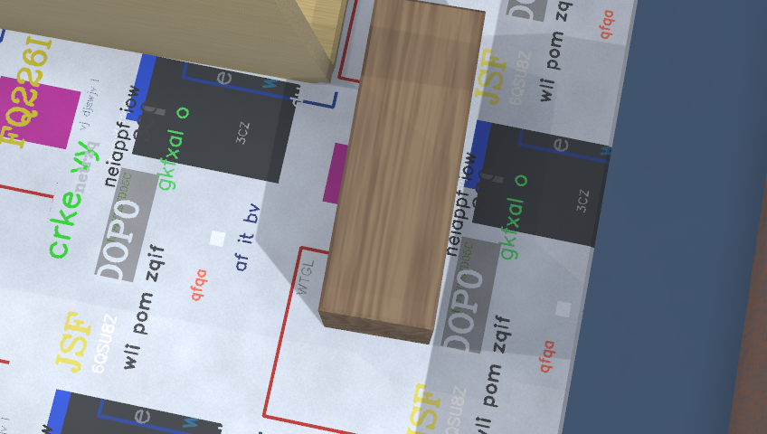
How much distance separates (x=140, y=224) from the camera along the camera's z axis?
0.566 metres

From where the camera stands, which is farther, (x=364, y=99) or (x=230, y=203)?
(x=230, y=203)

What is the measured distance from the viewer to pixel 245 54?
51.5 centimetres

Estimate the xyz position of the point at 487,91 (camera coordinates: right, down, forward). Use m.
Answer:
(0.047, -0.057, 0.579)

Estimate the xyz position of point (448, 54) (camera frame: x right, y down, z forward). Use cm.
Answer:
(2.6, -6.6, 52.2)

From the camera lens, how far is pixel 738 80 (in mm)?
1309

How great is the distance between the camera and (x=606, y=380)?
1247mm

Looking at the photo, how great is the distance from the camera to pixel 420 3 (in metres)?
0.527

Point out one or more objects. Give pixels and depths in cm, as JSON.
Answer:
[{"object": "block", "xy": [402, 170], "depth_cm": 51.2}]

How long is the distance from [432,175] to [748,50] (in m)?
0.893

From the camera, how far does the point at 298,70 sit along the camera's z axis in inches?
21.29

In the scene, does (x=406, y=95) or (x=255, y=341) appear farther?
(x=255, y=341)

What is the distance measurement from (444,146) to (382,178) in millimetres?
28

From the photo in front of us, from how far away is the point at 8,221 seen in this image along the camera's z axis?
56.7 cm

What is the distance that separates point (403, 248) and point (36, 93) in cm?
19.3

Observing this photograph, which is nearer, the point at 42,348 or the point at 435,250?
the point at 435,250

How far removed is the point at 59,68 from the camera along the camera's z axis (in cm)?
58.1
